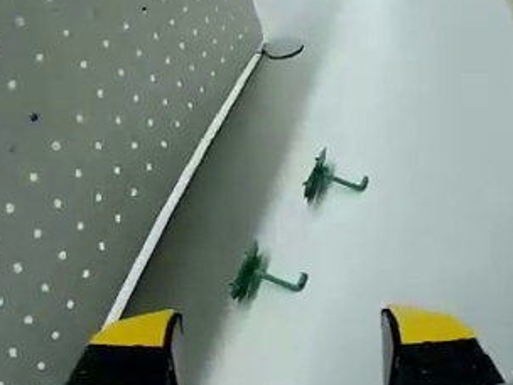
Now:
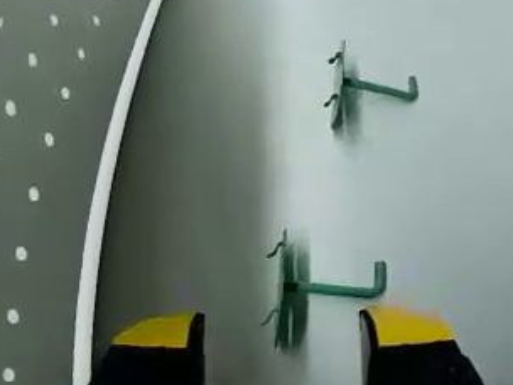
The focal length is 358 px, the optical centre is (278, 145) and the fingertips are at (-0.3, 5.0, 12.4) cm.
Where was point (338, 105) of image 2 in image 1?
[311, 184]
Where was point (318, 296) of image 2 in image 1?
[266, 281]
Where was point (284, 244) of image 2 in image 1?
[254, 249]
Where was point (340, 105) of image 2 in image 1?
[313, 185]
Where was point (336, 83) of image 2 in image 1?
[315, 172]
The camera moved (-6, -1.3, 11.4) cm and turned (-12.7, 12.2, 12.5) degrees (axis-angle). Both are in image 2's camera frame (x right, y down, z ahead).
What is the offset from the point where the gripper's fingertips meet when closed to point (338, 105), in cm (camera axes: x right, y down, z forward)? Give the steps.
Match in image 1: (311, 184)
Lens distortion: small
Without the rotation = (311, 184) rotated by (12.7, -12.2, -12.5) degrees = (234, 105)
Disparity in x = 234 - 338 = -104 px
Pixels from centre = 234 - 278 = -44 px
Depth = (focal length * move right - pixels from centre * move ahead) / disparity = (358 * (-6) - (-44) * 11.4) / (-104) = (-2148 - (-501.6)) / (-104) = -1646.4 / (-104) = 15.8 cm
Right of the camera = (x - centre x) * depth / focal length = (338 - 278) * 15.8 / 358 = 2.6 cm
Down from the camera = (y - centre y) * depth / focal length = (105 - 145) * 15.8 / 358 = -1.8 cm
From the fingertips = (right, down, depth) - fingertips = (2.6, -1.8, 15.8) - (-0.3, 5.0, 12.4) = (2.9, -6.8, 3.4) cm
Would closing now pinch that exact spot? no
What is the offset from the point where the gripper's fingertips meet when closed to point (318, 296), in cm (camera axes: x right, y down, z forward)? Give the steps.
Match in image 1: (266, 281)
Lens distortion: large, but it mostly cancels out here
Without the rotation = (266, 281) rotated by (12.7, -12.2, -12.5) degrees = (212, 206)
Disparity in x = 212 - 318 = -106 px
Pixels from centre = 212 - 278 = -66 px
Depth = (focal length * move right - pixels from centre * move ahead) / disparity = (358 * (-6) - (-66) * 11.4) / (-106) = (-2148 - (-752.4)) / (-106) = -1395.6 / (-106) = 13.2 cm
Right of the camera: about 1.6 cm
Down from the camera: about 5.9 cm
From the fingertips = (right, down, depth) - fingertips = (1.6, 5.9, 13.2) - (-0.3, 5.0, 12.4) = (1.9, 0.9, 0.8) cm
Would closing now pinch that exact spot? maybe
